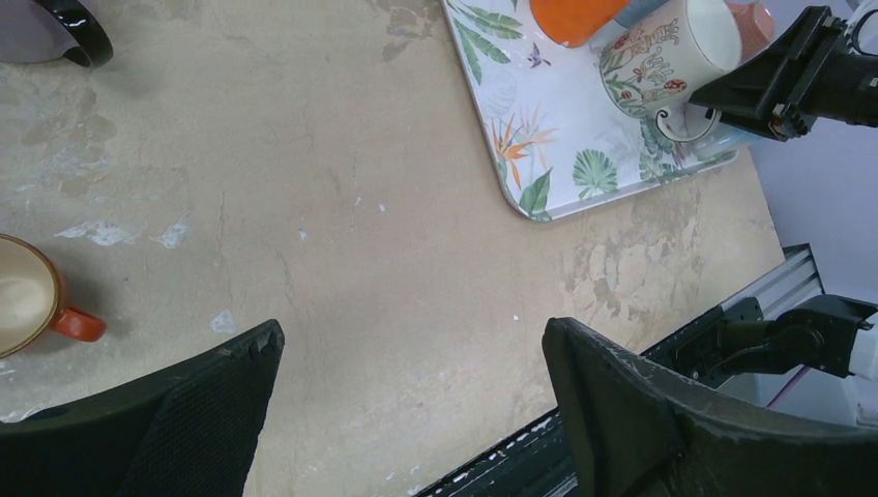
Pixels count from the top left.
would 0.2 m of forward travel leave the gripper short of the leaf-print tray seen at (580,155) Yes
would 0.03 m of forward travel leave the gripper short of the handle seen at (83,326) Yes
Side of the handle seen at (83,326) with respect to the end effector: left or right? Horizontally, the handle seen at (83,326) is offset from the gripper to the left.
How far must the arm move sideways so the gripper is aligned with the leaf-print tray in m? Round it. In the left-right direction, the leaf-print tray is displaced from the claw by 0.16 m right.
